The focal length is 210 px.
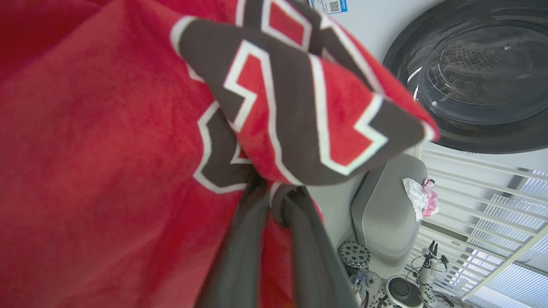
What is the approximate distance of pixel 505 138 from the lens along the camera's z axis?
49.2 cm
